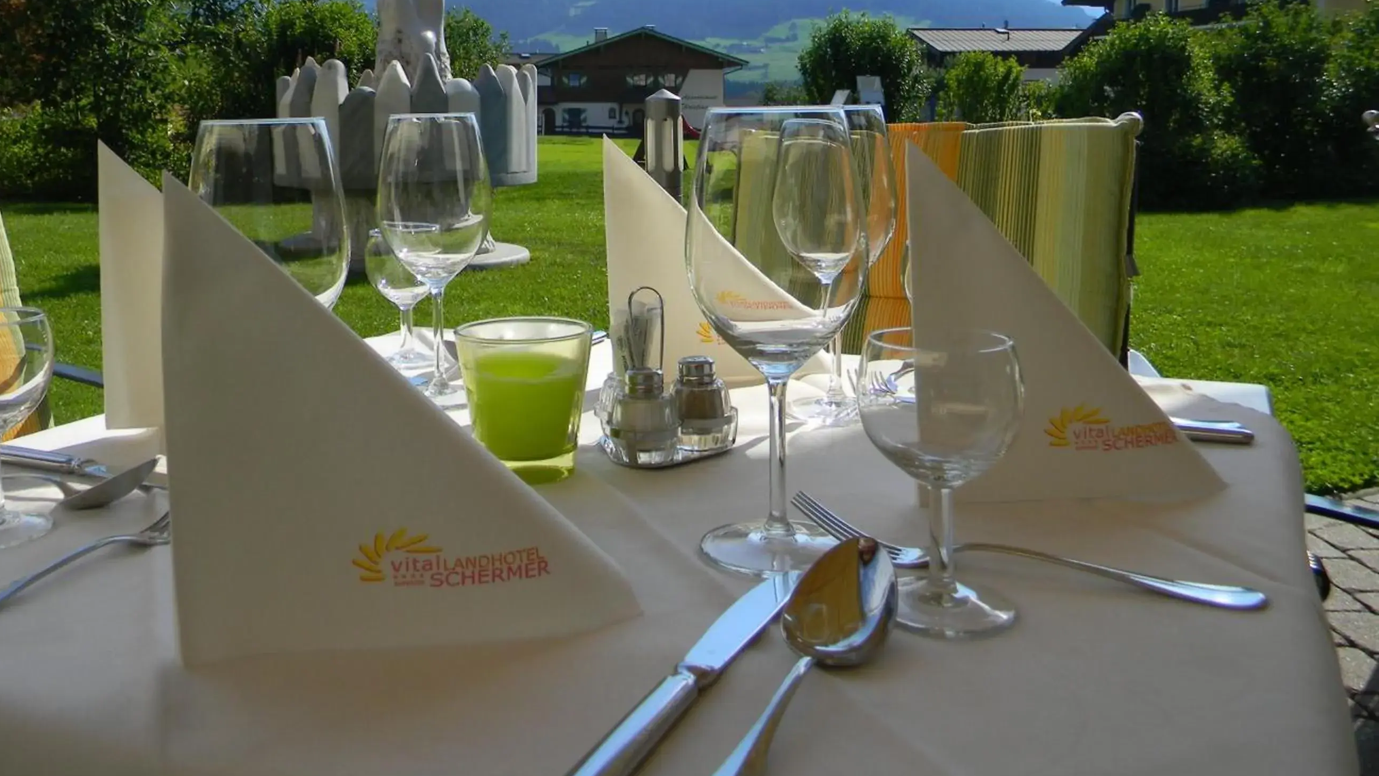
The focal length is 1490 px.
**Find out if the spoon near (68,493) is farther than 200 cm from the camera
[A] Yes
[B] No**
B

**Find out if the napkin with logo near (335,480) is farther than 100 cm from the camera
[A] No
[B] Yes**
A

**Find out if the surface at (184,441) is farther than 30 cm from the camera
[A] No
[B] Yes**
B

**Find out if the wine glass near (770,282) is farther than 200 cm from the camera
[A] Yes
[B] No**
B

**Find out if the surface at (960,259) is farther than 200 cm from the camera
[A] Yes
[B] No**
B

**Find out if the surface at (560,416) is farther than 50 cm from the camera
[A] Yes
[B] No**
A

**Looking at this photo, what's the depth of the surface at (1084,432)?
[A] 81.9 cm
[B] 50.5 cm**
A

